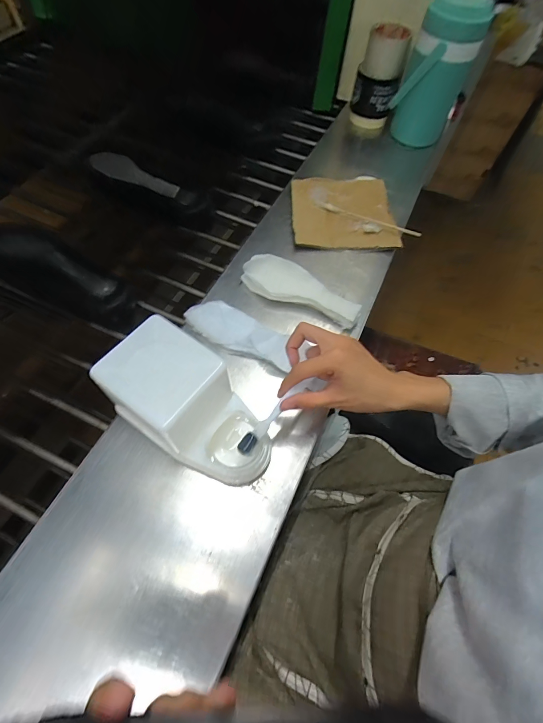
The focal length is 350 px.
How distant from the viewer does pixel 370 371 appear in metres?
0.364

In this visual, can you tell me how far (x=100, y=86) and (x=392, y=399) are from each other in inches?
53.15

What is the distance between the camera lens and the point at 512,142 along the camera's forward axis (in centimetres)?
188.2

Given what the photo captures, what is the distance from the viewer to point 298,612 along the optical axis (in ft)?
1.365

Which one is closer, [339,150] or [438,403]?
[438,403]

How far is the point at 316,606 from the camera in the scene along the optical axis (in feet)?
1.417

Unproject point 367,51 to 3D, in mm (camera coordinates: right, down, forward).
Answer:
(193, -623, 696)

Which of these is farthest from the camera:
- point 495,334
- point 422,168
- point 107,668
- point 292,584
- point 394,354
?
point 495,334

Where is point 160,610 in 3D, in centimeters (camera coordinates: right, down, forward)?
(-12.8, 28.8, 40.1)

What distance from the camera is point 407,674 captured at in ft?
1.007

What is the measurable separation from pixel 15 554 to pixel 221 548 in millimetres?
223

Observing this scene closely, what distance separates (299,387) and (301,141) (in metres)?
0.735

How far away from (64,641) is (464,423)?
1.523ft

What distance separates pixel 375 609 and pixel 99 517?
1.056ft

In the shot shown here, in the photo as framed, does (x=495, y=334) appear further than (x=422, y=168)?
Yes

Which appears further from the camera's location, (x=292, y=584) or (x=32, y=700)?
(x=292, y=584)

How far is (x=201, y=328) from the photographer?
1.583ft

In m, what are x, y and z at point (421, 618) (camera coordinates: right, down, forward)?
(0.141, 0.242, 0.326)

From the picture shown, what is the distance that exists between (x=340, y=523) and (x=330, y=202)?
54.7cm

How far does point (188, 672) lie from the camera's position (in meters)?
0.374

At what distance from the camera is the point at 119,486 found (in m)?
0.430

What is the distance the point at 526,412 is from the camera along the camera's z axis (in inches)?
14.03

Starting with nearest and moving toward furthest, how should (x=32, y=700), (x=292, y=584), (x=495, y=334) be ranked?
1. (x=32, y=700)
2. (x=292, y=584)
3. (x=495, y=334)
